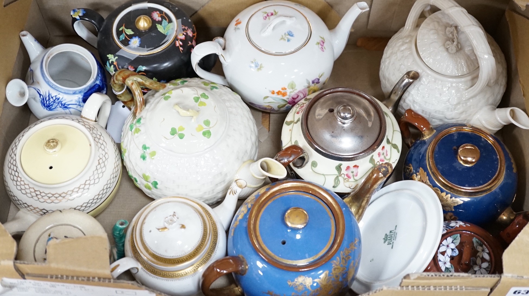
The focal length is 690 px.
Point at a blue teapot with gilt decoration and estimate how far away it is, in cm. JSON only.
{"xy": [461, 169], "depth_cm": 87.5}
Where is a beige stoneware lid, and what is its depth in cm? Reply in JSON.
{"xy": [55, 154], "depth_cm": 86.4}
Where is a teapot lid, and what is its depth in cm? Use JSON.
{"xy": [296, 225], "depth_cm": 78.3}
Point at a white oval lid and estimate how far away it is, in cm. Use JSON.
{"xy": [186, 116], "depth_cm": 86.1}
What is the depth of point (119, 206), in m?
0.97
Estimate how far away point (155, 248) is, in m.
0.82
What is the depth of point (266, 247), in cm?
79.1
